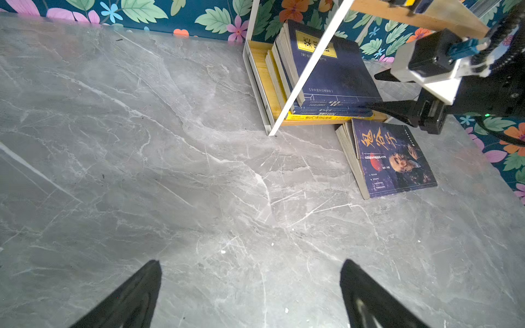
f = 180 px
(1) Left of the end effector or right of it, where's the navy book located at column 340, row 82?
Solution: right
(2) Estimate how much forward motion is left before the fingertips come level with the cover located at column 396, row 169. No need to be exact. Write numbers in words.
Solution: twenty-seven centimetres
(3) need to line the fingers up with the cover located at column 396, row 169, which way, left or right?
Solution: right
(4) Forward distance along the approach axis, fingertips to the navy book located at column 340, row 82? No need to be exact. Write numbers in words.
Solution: twenty-eight centimetres
